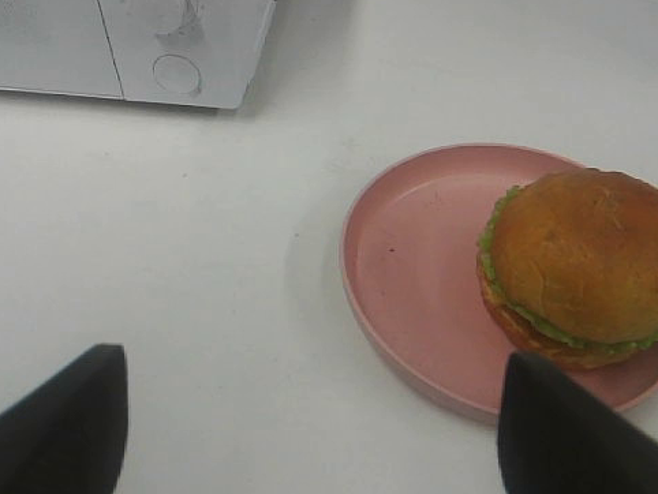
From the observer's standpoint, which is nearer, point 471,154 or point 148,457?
point 148,457

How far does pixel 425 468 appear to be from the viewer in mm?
357

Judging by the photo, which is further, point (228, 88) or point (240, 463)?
point (228, 88)

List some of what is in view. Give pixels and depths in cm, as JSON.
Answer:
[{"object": "pink plate", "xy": [410, 265], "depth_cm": 44.0}, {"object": "burger", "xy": [594, 265], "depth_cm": 34.0}]

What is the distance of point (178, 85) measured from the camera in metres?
0.51

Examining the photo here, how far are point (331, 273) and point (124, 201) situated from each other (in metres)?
0.16

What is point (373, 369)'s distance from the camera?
1.292 feet

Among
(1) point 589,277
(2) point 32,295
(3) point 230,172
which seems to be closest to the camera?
(1) point 589,277

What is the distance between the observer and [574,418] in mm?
97

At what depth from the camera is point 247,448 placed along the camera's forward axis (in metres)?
0.36

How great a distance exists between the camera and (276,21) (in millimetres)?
625

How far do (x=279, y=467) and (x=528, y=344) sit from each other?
15.2 cm

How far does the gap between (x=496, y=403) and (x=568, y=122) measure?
0.26m

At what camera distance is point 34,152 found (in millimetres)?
512

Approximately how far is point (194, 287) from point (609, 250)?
0.24 meters

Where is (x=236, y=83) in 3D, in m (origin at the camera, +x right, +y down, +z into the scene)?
(-0.069, -0.123, 0.507)

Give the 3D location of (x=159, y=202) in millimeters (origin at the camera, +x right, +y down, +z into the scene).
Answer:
(-120, -31, 479)

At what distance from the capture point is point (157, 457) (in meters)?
0.36
